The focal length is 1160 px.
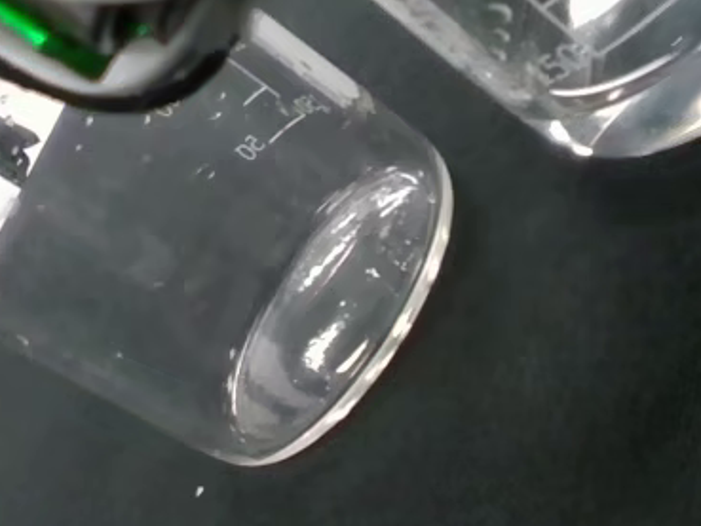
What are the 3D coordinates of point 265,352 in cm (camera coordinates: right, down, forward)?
(-1.4, 1.5, 18.9)

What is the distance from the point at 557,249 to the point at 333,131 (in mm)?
45

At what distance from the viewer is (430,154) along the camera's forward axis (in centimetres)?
18.5

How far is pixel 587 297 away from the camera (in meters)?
0.138

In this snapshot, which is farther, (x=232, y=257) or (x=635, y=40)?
(x=232, y=257)

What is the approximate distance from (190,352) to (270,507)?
0.028m

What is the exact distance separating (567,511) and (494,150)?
72 mm

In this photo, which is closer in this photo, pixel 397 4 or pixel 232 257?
pixel 397 4

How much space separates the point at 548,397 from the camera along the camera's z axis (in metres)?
0.133

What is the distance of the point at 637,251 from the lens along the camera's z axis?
135 mm

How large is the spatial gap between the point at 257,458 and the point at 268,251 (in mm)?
33

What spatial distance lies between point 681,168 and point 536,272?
2.2 centimetres

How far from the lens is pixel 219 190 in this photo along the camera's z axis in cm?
17.5

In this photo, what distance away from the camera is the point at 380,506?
14.8 cm

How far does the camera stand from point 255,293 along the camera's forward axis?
0.185 meters

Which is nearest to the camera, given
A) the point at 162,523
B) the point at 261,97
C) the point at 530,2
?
the point at 530,2

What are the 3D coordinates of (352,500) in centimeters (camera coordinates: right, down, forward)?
(0.0, 3.2, 15.5)

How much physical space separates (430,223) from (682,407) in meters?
0.067

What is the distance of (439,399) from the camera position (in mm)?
151

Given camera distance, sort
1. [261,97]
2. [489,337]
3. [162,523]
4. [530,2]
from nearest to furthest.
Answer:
[530,2] → [489,337] → [261,97] → [162,523]

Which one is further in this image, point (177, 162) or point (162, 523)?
point (162, 523)

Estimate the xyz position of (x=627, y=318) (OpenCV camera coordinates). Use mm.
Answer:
(31, 6, 129)

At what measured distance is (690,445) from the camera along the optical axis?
0.111 metres
